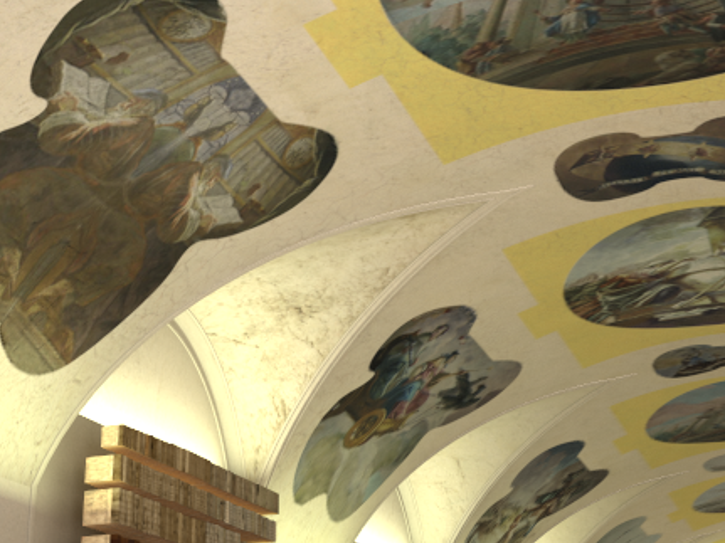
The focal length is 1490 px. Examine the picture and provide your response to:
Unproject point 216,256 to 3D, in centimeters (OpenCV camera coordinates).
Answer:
(-132, -14, 1373)

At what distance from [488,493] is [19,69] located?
15.3 metres

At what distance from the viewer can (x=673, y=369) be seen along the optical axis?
73.6ft

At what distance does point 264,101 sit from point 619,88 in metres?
3.36

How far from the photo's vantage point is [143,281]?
13225 mm

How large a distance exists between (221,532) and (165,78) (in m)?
5.82

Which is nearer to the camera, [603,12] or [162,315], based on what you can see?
[603,12]

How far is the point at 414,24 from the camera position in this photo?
11.9 metres

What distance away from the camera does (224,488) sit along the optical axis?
1564 cm

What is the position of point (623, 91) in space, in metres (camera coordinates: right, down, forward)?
(2.38, -1.65, 13.46)

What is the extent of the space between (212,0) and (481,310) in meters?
7.98

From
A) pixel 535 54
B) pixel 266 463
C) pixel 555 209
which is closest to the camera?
pixel 535 54

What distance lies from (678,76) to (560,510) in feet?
52.4

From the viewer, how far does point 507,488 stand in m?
24.7

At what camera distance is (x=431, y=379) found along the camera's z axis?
19.1m

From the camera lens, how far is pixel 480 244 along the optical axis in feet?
53.3

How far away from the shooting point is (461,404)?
20.4m

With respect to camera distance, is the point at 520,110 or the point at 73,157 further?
the point at 520,110

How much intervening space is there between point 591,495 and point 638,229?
12.4m

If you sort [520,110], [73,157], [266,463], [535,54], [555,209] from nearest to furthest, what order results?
[73,157] < [535,54] < [520,110] < [555,209] < [266,463]

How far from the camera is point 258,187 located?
13237 mm

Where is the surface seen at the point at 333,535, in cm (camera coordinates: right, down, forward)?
(-36, 345, 1982)

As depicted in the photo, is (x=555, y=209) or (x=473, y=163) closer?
(x=473, y=163)
